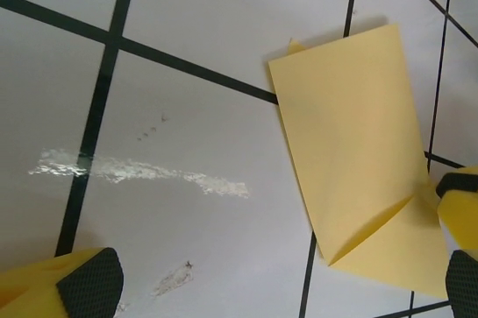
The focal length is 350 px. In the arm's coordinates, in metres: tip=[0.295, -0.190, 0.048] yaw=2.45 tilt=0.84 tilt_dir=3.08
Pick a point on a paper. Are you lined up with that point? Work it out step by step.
Paper: at (344, 90)
Going straight down, the gripper lands at: (208, 234)
Error right in the image ≈ 0.072 m
Error up in the image ≈ 0.057 m
Image right, in the arm's axes = (cos(yaw), sin(yaw)) = (cos(2.45), sin(2.45)) = (-0.770, 0.638)
Image up, in the arm's axes = (-sin(yaw), cos(yaw)) = (-0.638, -0.770)
Move = error right × image right + error up × image up = 0.072 × (-0.770, 0.638) + 0.057 × (-0.638, -0.770) = (-0.092, 0.002) m
Goal = tip + move = (0.295, -0.190) + (-0.092, 0.002) = (0.203, -0.188) m
Distance to move = √((-0.092)² + 0.002²) = 0.092 m
Lined up (within 0.02 m)? 0.092 ≥ 0.02, so no
